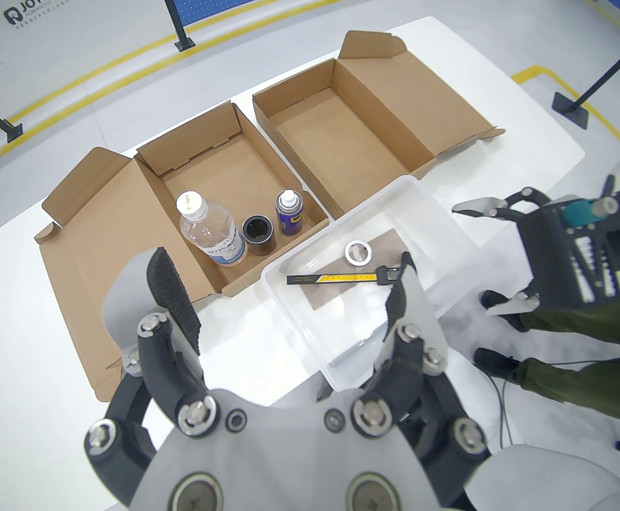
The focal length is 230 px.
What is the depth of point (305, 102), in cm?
53.1
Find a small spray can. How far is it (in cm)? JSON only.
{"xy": [289, 202], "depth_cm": 34.2}
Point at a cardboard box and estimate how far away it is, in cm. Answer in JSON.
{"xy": [113, 210], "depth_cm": 40.6}
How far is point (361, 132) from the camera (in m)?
0.509
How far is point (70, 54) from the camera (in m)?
1.423
